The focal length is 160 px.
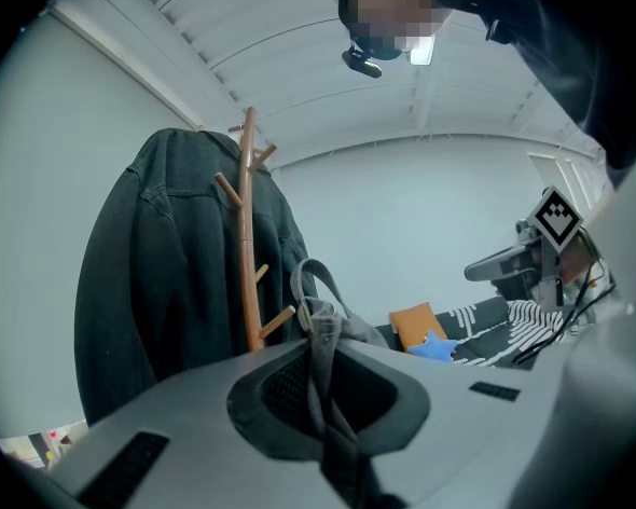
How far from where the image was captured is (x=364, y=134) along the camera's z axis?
5.931 ft

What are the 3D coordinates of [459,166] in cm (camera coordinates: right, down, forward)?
(183.6, -115.4, 156.0)

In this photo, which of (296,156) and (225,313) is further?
(296,156)

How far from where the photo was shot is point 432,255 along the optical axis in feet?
5.015

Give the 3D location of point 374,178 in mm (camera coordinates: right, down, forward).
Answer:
(692, -937, 1834)

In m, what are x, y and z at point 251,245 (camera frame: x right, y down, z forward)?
(-0.147, -0.020, 0.347)

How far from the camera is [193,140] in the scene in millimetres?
266

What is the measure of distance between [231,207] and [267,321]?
0.965ft

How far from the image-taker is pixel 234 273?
330 millimetres

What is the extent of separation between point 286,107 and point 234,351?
2.196 m

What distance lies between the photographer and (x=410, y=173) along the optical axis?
68.00 inches

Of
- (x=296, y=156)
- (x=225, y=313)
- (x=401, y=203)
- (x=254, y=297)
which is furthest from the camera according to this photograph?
(x=296, y=156)

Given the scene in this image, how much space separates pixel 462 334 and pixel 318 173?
8.202 ft

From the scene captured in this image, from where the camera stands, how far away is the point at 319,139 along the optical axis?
195.1 cm

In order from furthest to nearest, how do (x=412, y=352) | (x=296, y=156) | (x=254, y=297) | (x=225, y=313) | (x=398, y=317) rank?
1. (x=296, y=156)
2. (x=398, y=317)
3. (x=412, y=352)
4. (x=254, y=297)
5. (x=225, y=313)

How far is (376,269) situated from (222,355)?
1.621 metres

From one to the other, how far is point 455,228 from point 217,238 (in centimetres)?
213.6

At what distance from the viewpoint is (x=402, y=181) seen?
1738 millimetres

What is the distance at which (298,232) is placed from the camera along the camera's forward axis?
540 mm

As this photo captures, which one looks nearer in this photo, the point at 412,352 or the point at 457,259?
the point at 412,352

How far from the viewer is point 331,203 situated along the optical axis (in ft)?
6.305

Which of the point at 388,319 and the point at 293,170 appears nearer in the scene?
the point at 388,319

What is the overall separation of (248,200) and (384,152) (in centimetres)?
218.5
